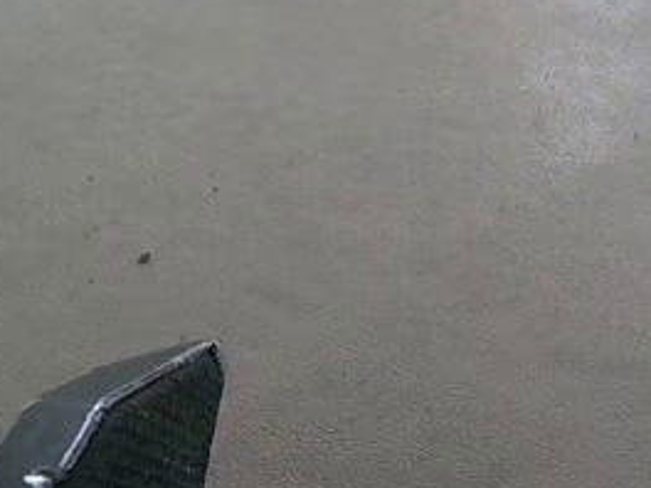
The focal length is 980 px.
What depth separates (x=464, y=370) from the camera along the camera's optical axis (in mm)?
113

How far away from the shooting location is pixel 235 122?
0.16 m

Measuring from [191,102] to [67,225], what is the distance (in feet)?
0.10

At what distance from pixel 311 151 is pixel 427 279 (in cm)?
3.4

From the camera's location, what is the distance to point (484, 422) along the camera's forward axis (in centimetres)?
10.7

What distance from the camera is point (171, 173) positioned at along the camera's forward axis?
150 mm

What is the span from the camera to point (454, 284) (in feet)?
0.41

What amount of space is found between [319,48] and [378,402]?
7.9 cm

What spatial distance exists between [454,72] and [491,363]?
0.209 ft

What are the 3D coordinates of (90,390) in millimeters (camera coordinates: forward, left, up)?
(83, 19, -12)

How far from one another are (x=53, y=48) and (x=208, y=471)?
0.10 metres

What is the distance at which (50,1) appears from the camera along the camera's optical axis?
0.642 feet

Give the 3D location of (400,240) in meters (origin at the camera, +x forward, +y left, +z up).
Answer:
(0.132, -0.011, 0.000)

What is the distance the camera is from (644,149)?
139mm

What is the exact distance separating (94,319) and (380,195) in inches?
1.66

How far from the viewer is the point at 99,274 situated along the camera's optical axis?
13.5cm

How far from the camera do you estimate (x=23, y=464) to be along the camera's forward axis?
0.07 m

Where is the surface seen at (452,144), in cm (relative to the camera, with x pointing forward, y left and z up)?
(14.7, -1.9, 1.5)
